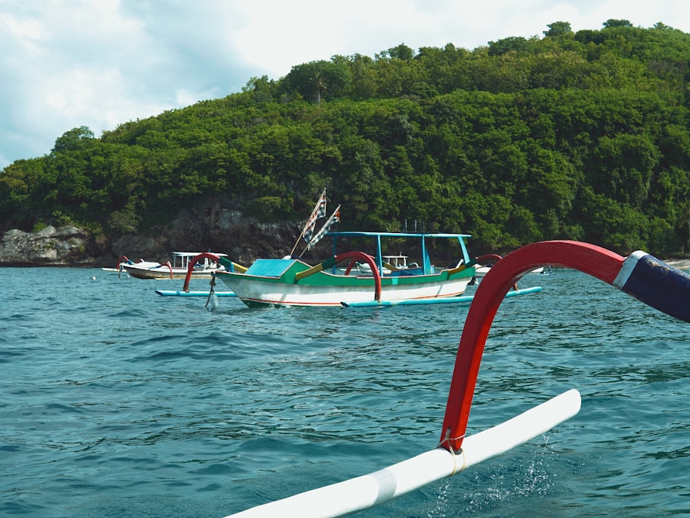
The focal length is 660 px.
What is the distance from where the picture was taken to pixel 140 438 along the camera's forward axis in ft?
19.5

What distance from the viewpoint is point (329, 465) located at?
519cm

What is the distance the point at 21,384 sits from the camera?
8405 millimetres

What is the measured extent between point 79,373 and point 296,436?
14.7 ft

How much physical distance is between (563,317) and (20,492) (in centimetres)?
1512

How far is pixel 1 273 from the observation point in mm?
53033

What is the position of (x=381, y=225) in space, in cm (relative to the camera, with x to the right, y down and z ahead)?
(418, -382, 7563)

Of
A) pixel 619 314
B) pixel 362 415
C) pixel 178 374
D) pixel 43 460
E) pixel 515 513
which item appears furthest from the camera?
pixel 619 314

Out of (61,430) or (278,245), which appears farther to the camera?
(278,245)

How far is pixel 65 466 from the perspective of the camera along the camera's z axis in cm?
518

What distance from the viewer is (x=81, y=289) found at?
3093 cm

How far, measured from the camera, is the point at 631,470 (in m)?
5.12

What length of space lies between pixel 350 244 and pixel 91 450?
68.0 m

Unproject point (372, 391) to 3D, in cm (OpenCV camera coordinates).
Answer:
(32, 159, 789)

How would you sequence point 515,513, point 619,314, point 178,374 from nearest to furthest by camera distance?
point 515,513, point 178,374, point 619,314

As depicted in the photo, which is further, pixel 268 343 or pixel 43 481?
pixel 268 343

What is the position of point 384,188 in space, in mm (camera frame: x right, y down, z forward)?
(4659, -8321, 77758)

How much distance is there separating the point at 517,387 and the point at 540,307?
13012mm

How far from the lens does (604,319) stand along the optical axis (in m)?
16.6

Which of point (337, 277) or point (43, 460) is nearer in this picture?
point (43, 460)

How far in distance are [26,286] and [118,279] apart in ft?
33.7

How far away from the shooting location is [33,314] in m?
17.7

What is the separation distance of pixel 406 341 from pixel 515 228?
65.3 metres
